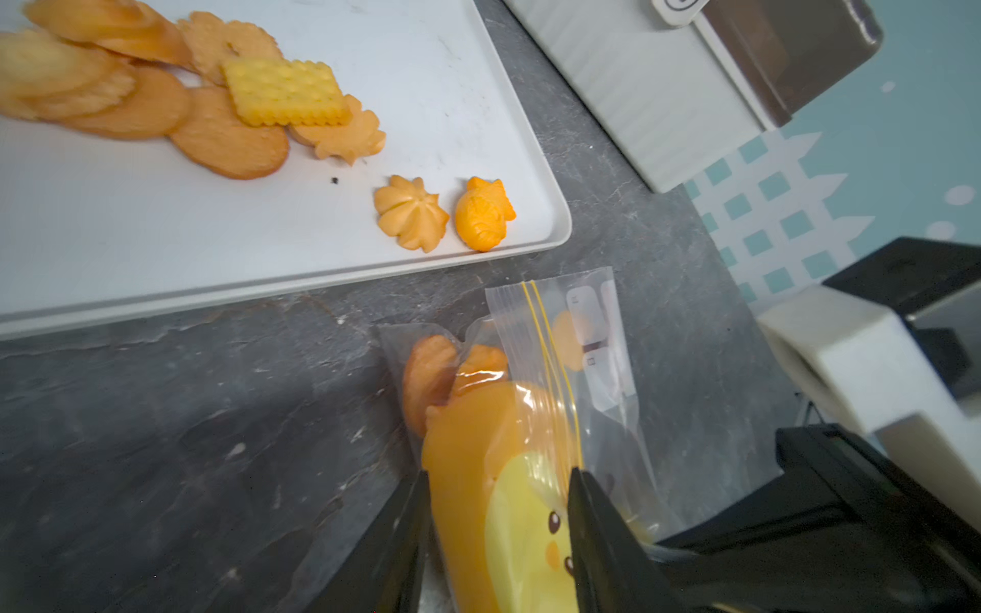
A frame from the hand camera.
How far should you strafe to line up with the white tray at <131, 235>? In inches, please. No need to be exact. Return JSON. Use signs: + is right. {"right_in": -5}
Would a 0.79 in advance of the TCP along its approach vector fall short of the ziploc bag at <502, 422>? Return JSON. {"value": true}
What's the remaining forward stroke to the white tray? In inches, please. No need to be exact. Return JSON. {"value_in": 2}
